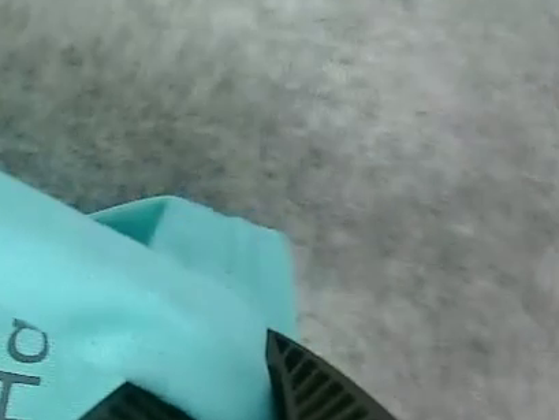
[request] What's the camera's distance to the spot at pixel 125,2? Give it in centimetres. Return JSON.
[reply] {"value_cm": 20.0}
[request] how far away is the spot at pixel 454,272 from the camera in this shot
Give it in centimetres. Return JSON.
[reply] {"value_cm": 21.3}
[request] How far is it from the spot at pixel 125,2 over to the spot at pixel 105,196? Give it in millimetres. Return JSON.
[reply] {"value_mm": 61}
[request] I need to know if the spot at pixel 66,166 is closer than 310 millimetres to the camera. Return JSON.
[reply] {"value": true}
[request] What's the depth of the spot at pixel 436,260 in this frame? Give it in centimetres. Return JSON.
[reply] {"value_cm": 21.2}
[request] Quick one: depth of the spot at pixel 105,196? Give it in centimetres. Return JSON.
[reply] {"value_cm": 19.7}
